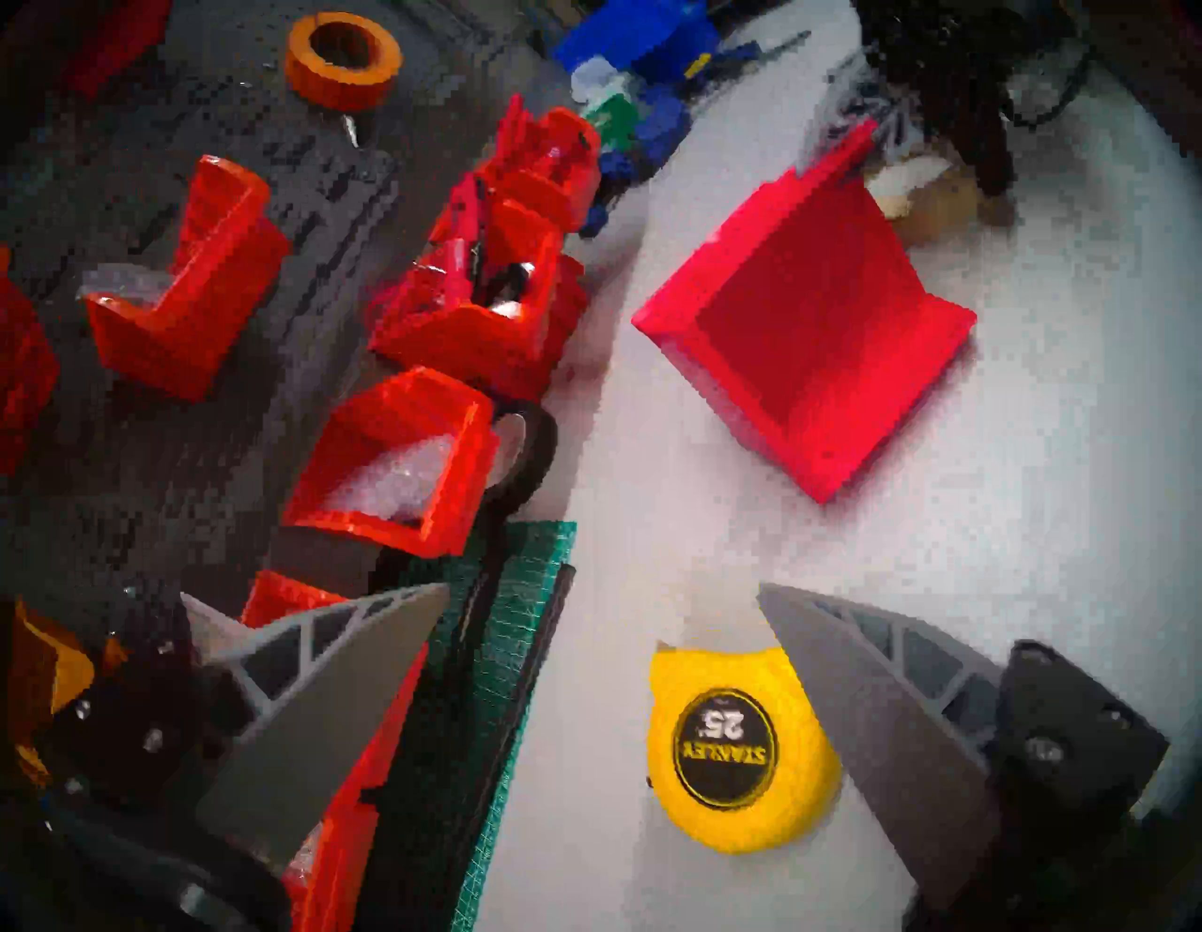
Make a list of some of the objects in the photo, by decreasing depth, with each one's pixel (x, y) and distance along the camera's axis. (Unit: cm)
- blue plastic bin: [657, 40], 53.4 cm
- red plastic bin: [529, 380], 44.7 cm
- orange tape roll: [342, 62], 35.9 cm
- green cutting mat: [538, 550], 35.7 cm
- red plastic bin: [548, 165], 34.6 cm
- red plastic bin: [469, 343], 32.7 cm
- red plastic bin: [417, 404], 28.9 cm
- clear plastic bag: [400, 484], 27.5 cm
- red plastic bin: [804, 322], 20.7 cm
- red plastic bin: [228, 254], 19.7 cm
- clear plastic bag: [855, 94], 16.1 cm
- yellow tape measure: [740, 759], 15.8 cm

